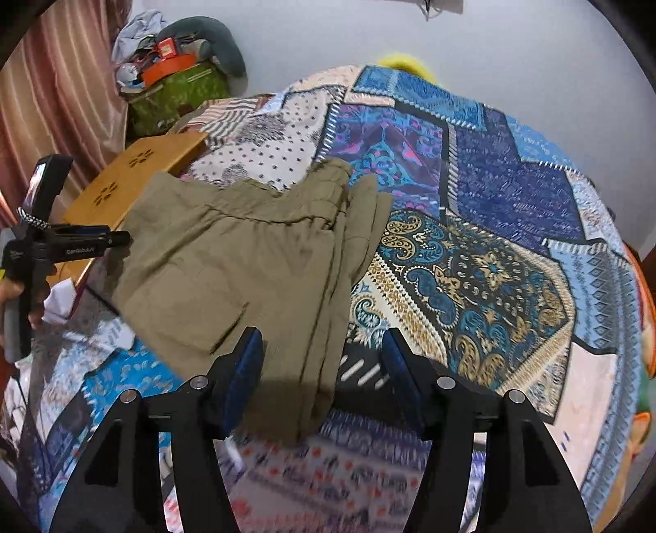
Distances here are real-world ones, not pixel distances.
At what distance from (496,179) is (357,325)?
312 millimetres

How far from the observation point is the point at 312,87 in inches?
15.41

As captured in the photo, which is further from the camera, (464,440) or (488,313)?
(488,313)

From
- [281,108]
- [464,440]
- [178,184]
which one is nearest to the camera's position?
[464,440]

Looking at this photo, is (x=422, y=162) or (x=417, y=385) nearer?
(x=417, y=385)

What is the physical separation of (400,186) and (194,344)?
0.285 meters

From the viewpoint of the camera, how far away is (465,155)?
31.0cm

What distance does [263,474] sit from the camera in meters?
0.091

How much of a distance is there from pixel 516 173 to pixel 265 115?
432 millimetres

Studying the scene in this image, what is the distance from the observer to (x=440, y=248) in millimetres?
163

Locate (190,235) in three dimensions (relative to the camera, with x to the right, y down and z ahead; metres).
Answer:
(-0.105, -0.029, 0.184)

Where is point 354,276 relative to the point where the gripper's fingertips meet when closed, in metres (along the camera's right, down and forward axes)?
(0.020, -0.033, 0.028)

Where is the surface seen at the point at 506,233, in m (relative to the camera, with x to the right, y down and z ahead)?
(0.205, -0.042, 0.222)

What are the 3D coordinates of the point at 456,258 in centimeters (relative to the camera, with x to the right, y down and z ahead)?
(9.4, -0.9, 15.7)

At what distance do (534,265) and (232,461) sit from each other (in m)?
0.272

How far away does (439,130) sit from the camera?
0.329 m

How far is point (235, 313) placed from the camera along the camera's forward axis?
13.7 centimetres

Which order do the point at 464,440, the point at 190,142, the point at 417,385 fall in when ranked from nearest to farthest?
the point at 464,440, the point at 417,385, the point at 190,142

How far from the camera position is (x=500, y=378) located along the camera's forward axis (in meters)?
0.123

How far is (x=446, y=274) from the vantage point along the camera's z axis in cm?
14.9

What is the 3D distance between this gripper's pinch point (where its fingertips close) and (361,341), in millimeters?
24

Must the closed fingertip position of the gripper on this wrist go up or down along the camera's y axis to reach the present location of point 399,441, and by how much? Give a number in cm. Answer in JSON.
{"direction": "down", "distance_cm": 4.5}

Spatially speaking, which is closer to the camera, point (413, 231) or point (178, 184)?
point (413, 231)

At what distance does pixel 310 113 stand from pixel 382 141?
0.141 metres

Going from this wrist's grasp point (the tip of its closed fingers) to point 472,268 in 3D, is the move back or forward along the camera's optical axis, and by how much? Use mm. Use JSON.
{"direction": "forward", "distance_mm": 25}

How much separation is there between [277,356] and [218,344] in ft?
0.127

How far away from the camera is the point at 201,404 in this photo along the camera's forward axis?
62 mm
